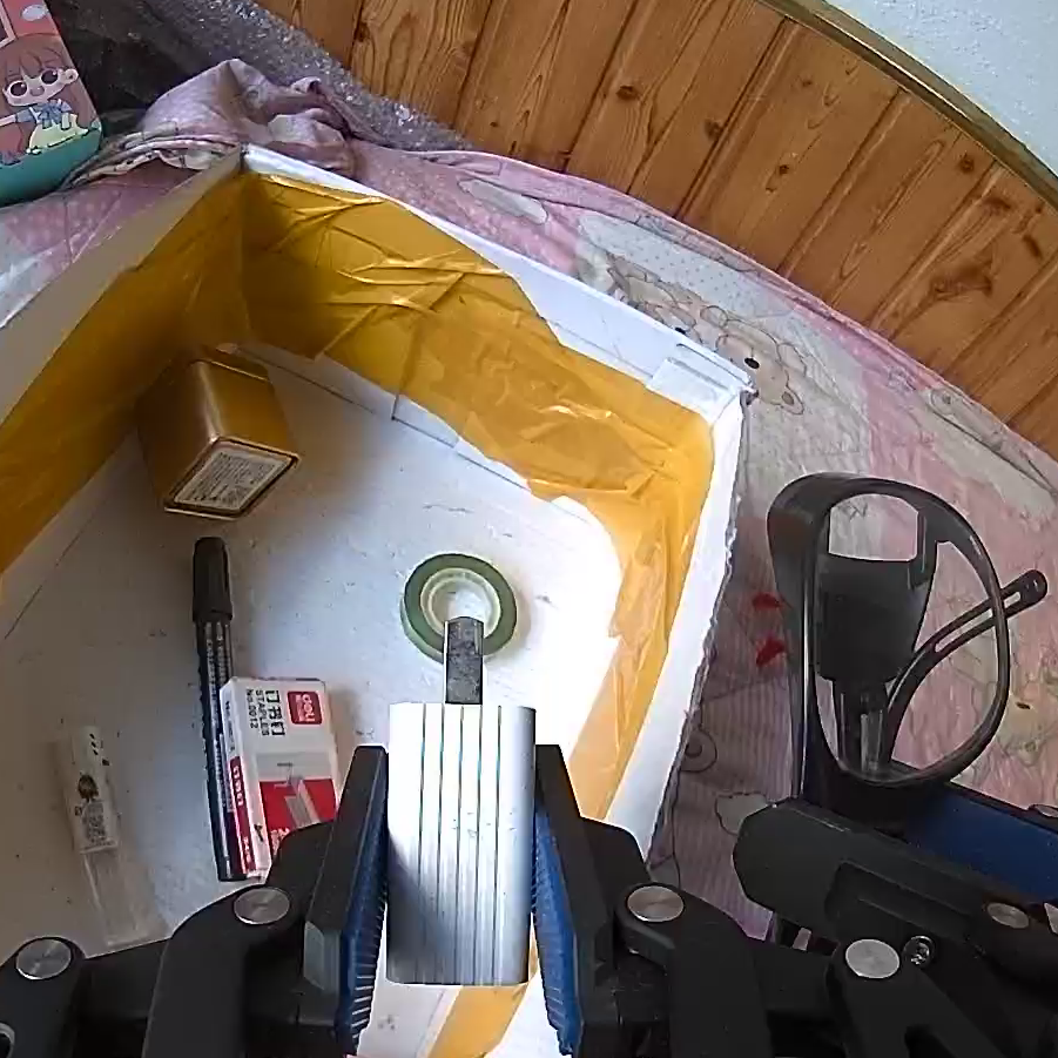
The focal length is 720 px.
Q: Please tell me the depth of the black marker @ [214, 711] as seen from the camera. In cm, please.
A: Approximately 25.2cm.
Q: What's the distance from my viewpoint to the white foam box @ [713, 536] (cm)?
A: Approximately 21.6cm.
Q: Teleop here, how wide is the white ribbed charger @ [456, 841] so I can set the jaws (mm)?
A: Approximately 21mm.
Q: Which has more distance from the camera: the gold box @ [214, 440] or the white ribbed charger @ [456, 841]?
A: The gold box.
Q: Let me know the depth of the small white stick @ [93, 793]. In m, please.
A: Approximately 0.229m.
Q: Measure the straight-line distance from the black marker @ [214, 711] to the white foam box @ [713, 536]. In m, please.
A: Approximately 0.184m.
